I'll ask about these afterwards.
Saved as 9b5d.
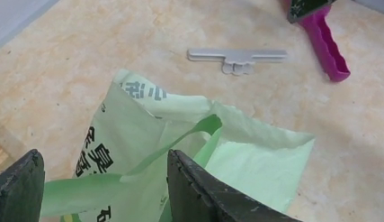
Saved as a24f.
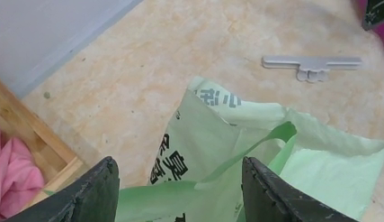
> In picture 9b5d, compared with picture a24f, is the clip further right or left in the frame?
left
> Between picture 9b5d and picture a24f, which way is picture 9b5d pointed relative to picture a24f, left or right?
right
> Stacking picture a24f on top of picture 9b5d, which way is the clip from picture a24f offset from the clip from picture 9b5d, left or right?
right
